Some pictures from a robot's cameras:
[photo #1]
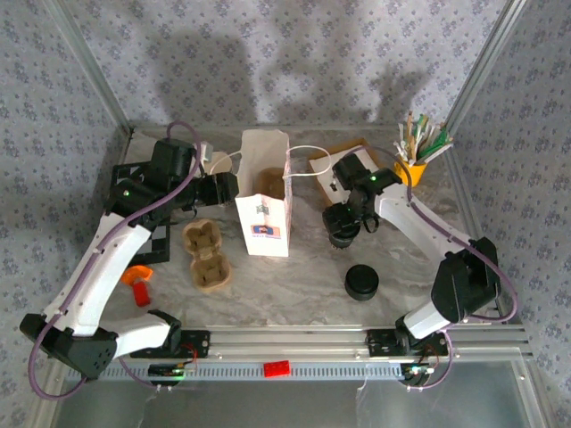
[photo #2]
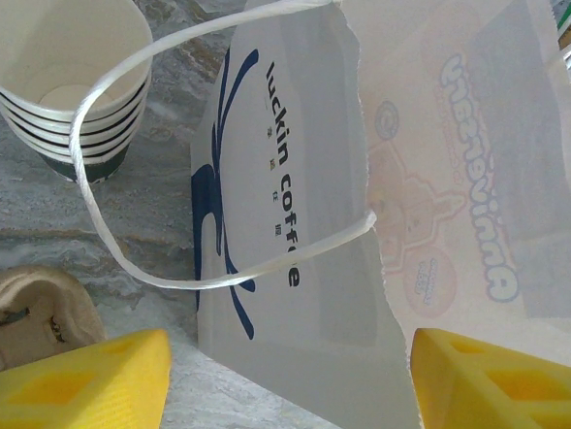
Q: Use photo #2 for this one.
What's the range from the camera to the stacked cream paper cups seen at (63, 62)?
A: Roughly 0.265 m from the viewpoint.
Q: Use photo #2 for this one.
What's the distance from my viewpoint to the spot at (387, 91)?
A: Estimated at 0.268 m.
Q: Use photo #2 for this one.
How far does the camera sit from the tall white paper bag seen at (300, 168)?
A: It's roughly 0.162 m from the lens.
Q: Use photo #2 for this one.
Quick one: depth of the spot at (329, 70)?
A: Estimated at 0.134 m.
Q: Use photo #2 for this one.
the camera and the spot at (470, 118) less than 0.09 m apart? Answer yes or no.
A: No
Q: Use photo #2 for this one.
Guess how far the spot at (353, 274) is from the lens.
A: Depth: 0.123 m.
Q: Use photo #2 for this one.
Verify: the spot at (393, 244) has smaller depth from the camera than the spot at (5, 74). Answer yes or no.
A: No
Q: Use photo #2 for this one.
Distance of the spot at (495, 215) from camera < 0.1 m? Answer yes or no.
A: No
